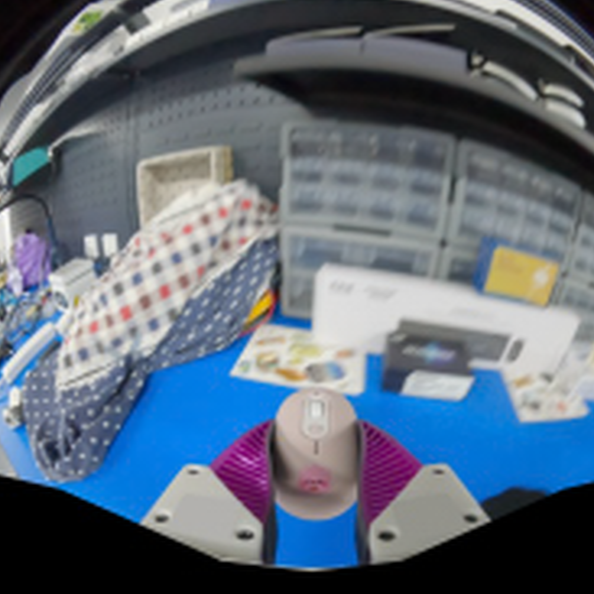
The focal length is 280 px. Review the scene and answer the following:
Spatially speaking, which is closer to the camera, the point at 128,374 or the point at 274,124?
the point at 128,374

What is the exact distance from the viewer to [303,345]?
1.687ft

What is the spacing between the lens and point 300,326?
571mm

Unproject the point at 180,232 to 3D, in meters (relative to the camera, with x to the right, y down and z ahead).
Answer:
(-0.198, -0.112, 0.445)

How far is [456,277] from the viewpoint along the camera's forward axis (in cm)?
45.3

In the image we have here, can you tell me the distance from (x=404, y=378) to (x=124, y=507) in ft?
1.406

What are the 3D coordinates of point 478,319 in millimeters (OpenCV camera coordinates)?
(305, 34, 408)

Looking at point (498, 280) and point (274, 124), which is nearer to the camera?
point (498, 280)

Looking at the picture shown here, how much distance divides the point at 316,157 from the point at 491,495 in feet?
1.866

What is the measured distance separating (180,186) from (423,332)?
68.4 cm

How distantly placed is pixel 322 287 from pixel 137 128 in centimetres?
77.3

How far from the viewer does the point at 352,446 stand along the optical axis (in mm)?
123

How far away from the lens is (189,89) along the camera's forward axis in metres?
0.567

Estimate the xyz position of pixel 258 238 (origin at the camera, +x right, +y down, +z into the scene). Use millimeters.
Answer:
(-74, -111, 526)

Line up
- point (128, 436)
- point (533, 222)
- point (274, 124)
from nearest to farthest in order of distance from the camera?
point (128, 436) < point (533, 222) < point (274, 124)

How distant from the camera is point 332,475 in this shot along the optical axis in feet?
0.384

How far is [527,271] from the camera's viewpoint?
0.345 m

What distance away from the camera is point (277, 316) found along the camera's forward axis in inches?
23.80

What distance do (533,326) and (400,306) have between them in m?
0.268

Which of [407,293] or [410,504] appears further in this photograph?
[407,293]

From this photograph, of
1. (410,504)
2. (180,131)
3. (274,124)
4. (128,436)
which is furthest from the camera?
(180,131)

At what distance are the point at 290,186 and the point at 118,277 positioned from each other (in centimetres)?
32.7

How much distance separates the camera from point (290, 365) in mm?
468
